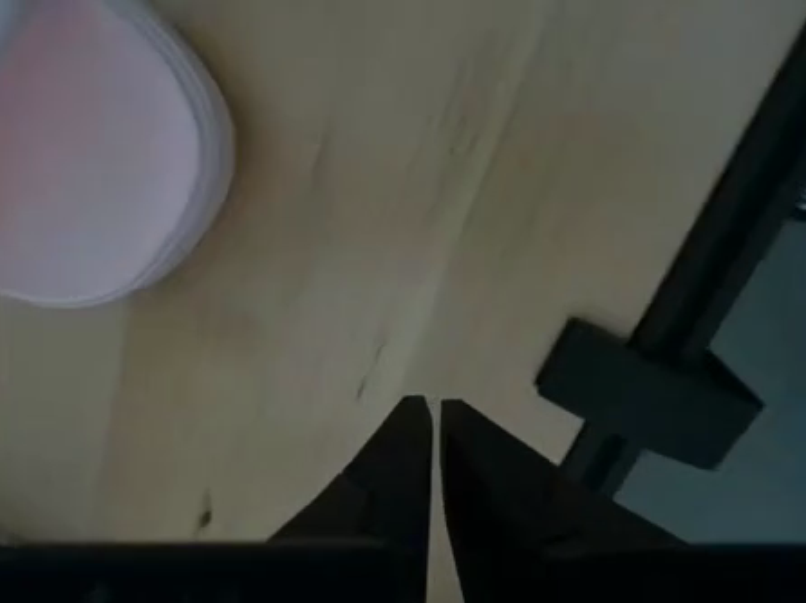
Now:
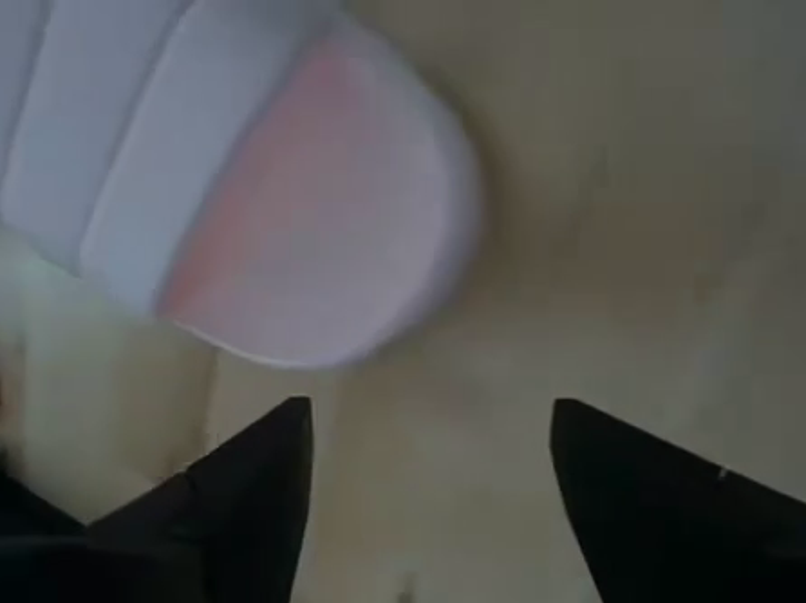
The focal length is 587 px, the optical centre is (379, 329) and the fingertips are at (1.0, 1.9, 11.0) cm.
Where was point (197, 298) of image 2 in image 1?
out of view
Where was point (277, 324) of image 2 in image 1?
[42, 267]
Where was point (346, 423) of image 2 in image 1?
[131, 362]
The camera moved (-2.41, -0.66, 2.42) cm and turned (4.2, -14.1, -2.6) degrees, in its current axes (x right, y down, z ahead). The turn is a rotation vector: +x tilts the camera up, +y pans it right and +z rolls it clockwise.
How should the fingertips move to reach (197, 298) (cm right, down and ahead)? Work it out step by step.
In image 1: out of view, so can't triangulate
Estimated depth: about 15.8 cm
Right of the camera = (x - centre x) * depth / focal length = (197 - 379) * 15.8 / 587 = -4.9 cm
Down from the camera = (y - centre y) * depth / focal length = (298 - 329) * 15.8 / 587 = -0.8 cm
From the fingertips = (right, down, depth) - fingertips = (-4.9, -0.8, 15.8) - (1.0, 1.9, 11.0) = (-5.9, -2.7, 4.8) cm
Between the fingers? no
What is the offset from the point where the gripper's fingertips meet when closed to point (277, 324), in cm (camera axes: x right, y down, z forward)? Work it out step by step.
In image 1: (42, 267)
Lens distortion: small
Without the rotation = (42, 267) rotated by (-4.2, 14.1, 2.6) degrees = (216, 304)
Parallax in x = 216 - 277 = -61 px
Pixels from centre = 216 - 379 = -163 px
Depth = (focal length * move right - pixels from centre * move ahead) / parallax = (587 * (-2.41) - (-163) * 2.42) / (-61) = (-1414.67 - (-394.46)) / (-61) = -1020.21 / (-61) = 16.7 cm
Right of the camera = (x - centre x) * depth / focal length = (277 - 379) * 16.7 / 587 = -2.9 cm
Down from the camera = (y - centre y) * depth / focal length = (324 - 329) * 16.7 / 587 = -0.1 cm
From the fingertips = (right, down, depth) - fingertips = (-2.9, -0.1, 16.7) - (1.0, 1.9, 11.0) = (-3.9, -2.0, 5.7) cm
Between the fingers? no
